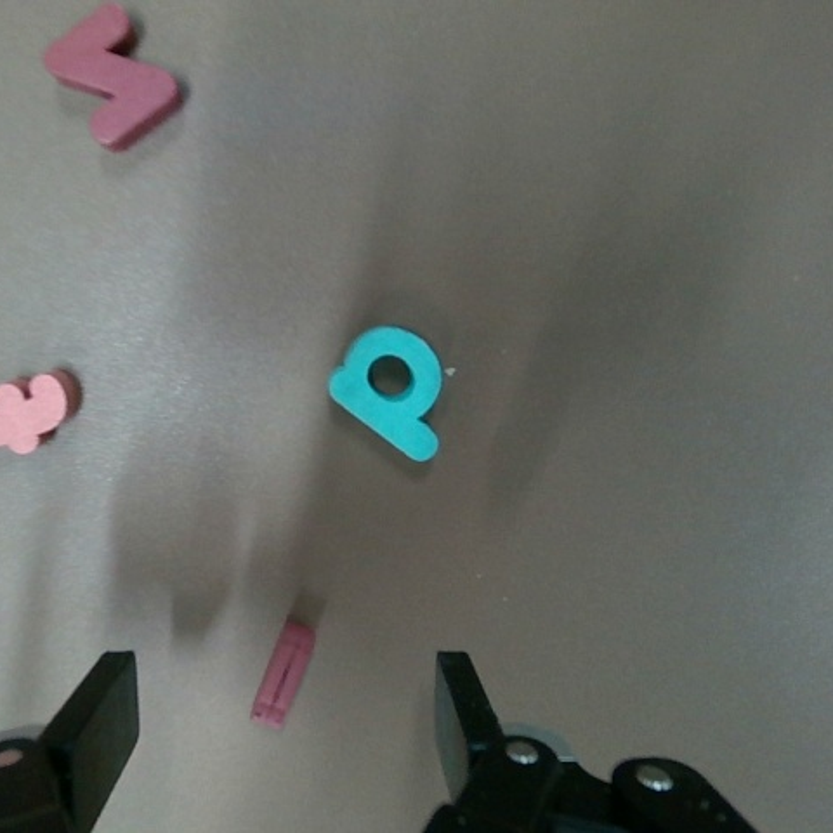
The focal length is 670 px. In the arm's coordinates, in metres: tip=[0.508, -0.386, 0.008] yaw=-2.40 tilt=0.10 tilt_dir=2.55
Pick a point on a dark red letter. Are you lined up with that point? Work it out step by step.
Dark red letter: at (111, 77)
Going straight down, the gripper lands at: (287, 655)
Gap right in the picture ≈ -0.036 m
Gap up in the picture ≈ 0.141 m
Picture right, in the arm's axes = (cos(yaw), sin(yaw)) = (cos(-2.40), sin(-2.40)) = (-0.737, -0.675)
Picture up, in the arm's axes = (-sin(yaw), cos(yaw)) = (0.675, -0.737)
Move = gap right × picture right + gap up × picture up = -0.036 × (-0.737, -0.675) + 0.141 × (0.675, -0.737) = (0.122, -0.080) m
Goal = tip + move = (0.508, -0.386) + (0.122, -0.080) = (0.630, -0.466) m
Length of the move = √(0.122² + (-0.080)²) = 0.146 m
Lined up (within 0.02 m)? 0.146 ≥ 0.02, so no
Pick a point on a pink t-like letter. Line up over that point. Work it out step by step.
Pink t-like letter: at (7, 419)
Going straight down, the gripper lands at: (287, 655)
Gap right in the picture ≈ -0.066 m
Gap up in the picture ≈ 0.064 m
Picture right, in the arm's axes = (cos(yaw), sin(yaw)) = (cos(-2.40), sin(-2.40)) = (-0.737, -0.675)
Picture up, in the arm's axes = (-sin(yaw), cos(yaw)) = (0.675, -0.737)
Move = gap right × picture right + gap up × picture up = -0.066 × (-0.737, -0.675) + 0.064 × (0.675, -0.737) = (0.092, -0.003) m
Goal = tip + move = (0.508, -0.386) + (0.092, -0.003) = (0.600, -0.389) m
Length of the move = √(0.092² + (-0.003)²) = 0.092 m
Lined up before the move (within 0.02 m)? 0.092 ≥ 0.02, so no
